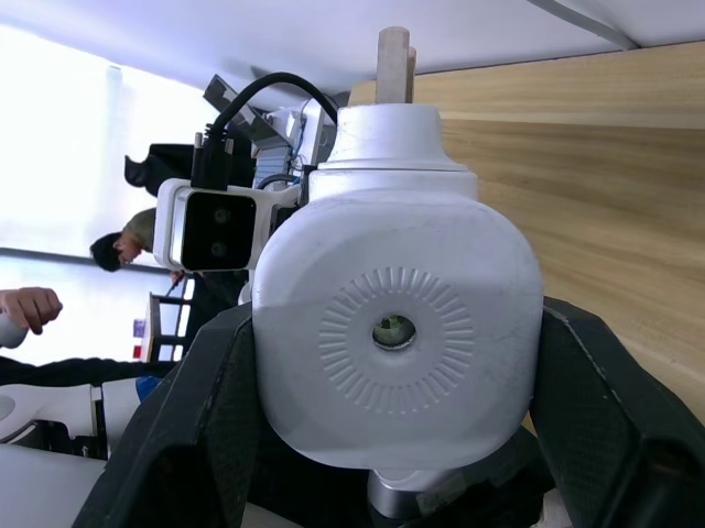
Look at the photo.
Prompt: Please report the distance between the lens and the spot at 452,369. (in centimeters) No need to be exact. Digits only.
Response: 8

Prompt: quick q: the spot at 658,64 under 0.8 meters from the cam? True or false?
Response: true

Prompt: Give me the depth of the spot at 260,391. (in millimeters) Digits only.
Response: 85

